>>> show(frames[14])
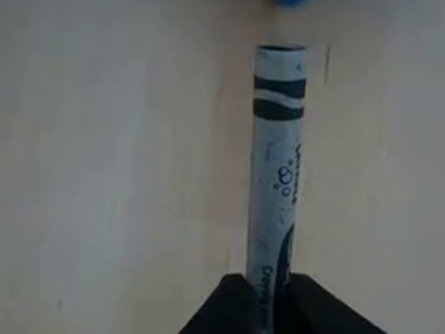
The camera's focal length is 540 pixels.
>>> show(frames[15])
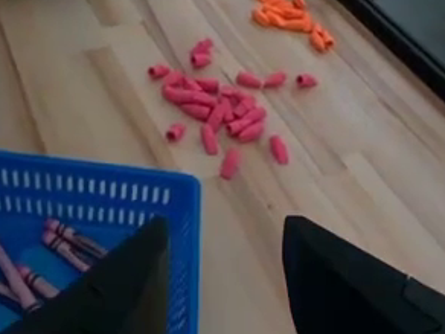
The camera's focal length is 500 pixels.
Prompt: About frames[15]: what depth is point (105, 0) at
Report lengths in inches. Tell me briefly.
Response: Roughly 20.5 inches.

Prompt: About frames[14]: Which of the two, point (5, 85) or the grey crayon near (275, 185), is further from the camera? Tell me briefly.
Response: That would be point (5, 85).

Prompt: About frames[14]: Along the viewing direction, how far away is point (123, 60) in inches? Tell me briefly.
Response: Around 7.7 inches.

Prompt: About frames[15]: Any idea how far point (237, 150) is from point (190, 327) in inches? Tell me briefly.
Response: About 7.5 inches.

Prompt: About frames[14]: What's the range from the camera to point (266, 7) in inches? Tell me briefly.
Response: The camera is 8.2 inches from point (266, 7).

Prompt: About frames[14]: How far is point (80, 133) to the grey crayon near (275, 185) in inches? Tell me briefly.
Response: Just about 4.4 inches.

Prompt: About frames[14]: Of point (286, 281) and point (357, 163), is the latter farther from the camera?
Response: Yes

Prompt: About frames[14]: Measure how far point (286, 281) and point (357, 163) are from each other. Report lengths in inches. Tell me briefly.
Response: Around 4.3 inches, point to point.

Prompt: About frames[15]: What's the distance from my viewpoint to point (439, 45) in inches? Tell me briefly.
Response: Around 85.2 inches.

